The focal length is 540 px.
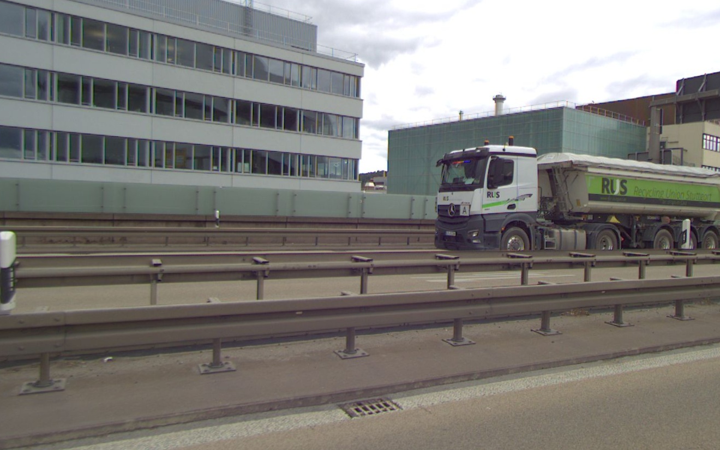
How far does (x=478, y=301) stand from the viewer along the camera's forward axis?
19.0 feet

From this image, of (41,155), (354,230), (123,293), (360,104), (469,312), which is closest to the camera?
(469,312)

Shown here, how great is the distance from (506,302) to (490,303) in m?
0.24

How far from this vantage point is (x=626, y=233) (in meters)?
17.2

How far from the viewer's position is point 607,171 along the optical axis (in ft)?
54.5

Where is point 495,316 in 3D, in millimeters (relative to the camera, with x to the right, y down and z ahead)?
(1788, 1157, 6979)

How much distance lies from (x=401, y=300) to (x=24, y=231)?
1537 centimetres

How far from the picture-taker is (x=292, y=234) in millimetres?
21412

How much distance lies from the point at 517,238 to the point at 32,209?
1514 centimetres

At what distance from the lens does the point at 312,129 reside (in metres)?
47.1

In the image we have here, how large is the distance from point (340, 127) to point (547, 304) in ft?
144

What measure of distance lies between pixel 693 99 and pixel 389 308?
1172 inches

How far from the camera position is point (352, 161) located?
49799 mm

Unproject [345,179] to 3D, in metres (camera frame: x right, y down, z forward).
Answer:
(-1.29, -3.99, 49.24)

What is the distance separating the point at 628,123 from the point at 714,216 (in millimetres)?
62202

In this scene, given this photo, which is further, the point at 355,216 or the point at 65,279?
the point at 355,216

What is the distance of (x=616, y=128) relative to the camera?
72.9 m

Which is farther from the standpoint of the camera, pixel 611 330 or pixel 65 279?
pixel 611 330

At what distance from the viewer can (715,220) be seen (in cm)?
1936

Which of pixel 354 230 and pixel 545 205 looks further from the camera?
pixel 354 230

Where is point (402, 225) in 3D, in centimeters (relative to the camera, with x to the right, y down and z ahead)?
(179, 1, 2189)

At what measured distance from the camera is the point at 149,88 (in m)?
39.2

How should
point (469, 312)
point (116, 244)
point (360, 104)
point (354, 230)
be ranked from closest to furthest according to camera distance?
1. point (469, 312)
2. point (116, 244)
3. point (354, 230)
4. point (360, 104)
